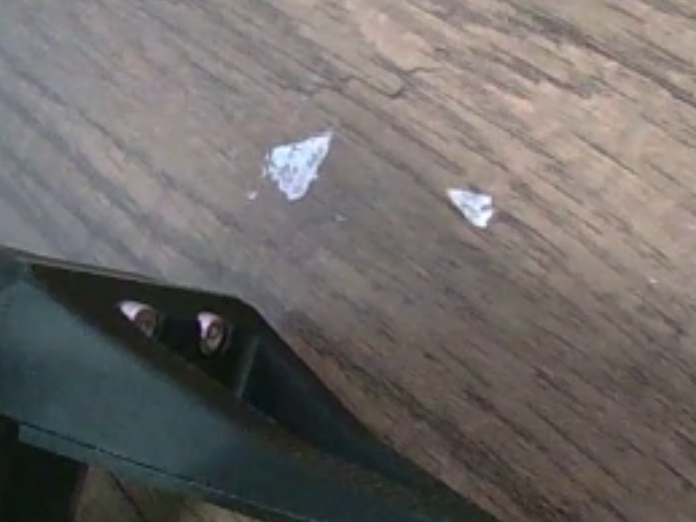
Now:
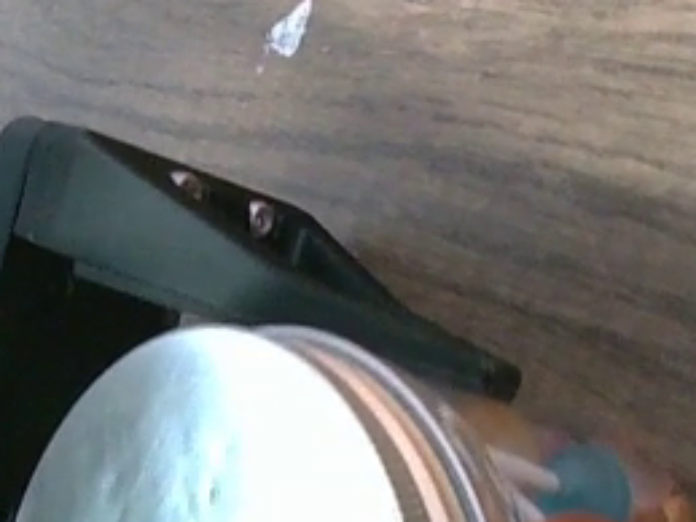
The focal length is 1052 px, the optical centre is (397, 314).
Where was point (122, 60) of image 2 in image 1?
[72, 75]
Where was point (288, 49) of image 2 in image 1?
[292, 191]
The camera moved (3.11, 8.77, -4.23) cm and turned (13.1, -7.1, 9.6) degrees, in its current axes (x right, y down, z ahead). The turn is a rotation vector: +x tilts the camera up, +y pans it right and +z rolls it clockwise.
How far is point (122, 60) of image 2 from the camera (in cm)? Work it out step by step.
Same point in image 1: (72, 75)
Lens distortion: small
Corrected for the turn = (72, 75) rotated by (-13.1, 7.1, -9.6) degrees = (201, 366)
Shift in y = 366 - 60 = 306 px
Pixels from centre = 366 - 314 = 52 px
Depth = (focal length * move down - pixels from centre * move ahead) / shift = (1052 * 8.77 - 52 * (-4.23)) / 306 = (9226.04 - (-219.96)) / 306 = 9446 / 306 = 30.9 cm
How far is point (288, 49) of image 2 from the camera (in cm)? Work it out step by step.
Same point in image 1: (292, 191)
Lens distortion: small
Corrected for the turn = (292, 191) rotated by (-13.1, 7.1, -9.6) degrees = (424, 440)
Shift in y = 440 - 49 = 391 px
Pixels from centre = 440 - 314 = 126 px
Depth = (focal length * move down - pixels from centre * move ahead) / shift = (1052 * 8.77 - 126 * (-4.23)) / 391 = (9226.04 - (-532.98)) / 391 = 9759.02 / 391 = 25.0 cm
